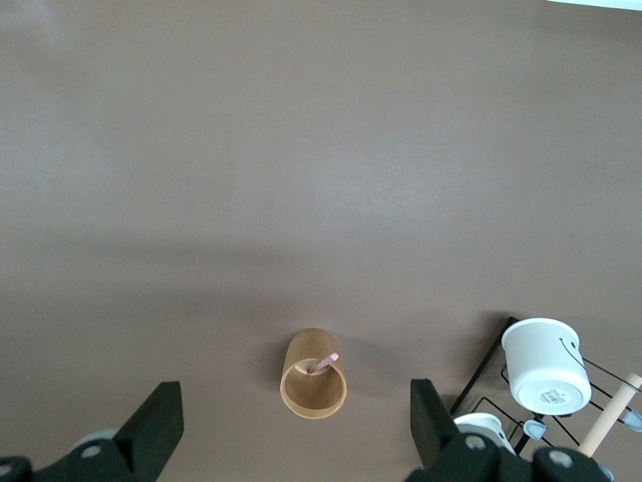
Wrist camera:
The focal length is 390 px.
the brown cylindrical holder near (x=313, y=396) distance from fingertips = 390 millimeters
